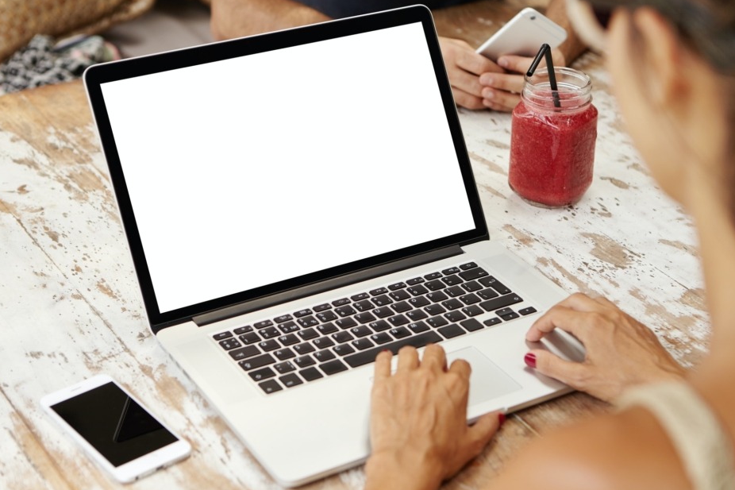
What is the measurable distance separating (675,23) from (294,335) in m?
0.50

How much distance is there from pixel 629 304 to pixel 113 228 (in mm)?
601

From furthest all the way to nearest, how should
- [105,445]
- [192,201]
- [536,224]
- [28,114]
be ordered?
[28,114]
[536,224]
[192,201]
[105,445]

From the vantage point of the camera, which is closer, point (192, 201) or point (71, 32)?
point (192, 201)

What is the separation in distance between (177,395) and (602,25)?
0.50 metres

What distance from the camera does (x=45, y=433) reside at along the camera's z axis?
30.8 inches

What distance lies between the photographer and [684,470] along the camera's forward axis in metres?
0.46

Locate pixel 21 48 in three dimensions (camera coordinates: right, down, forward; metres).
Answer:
(-0.80, -0.46, 2.14)

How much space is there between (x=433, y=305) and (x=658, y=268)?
0.95 ft

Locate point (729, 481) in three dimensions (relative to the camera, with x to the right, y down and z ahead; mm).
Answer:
(181, 118, 457)

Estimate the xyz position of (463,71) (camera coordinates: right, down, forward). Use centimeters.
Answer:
(14, -26, 135)

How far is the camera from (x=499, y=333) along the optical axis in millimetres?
881

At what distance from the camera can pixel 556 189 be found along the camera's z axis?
112 cm

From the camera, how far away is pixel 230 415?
77cm

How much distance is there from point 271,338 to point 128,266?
0.82 ft

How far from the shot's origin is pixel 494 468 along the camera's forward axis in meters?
0.74

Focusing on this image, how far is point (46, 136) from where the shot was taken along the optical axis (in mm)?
1293

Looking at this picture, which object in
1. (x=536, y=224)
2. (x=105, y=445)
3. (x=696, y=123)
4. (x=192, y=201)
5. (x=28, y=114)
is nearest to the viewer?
(x=696, y=123)

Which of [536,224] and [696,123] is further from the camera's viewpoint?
[536,224]

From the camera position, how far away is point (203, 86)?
0.92m

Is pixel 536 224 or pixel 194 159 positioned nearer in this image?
pixel 194 159

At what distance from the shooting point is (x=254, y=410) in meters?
0.77

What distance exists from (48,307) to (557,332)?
519mm
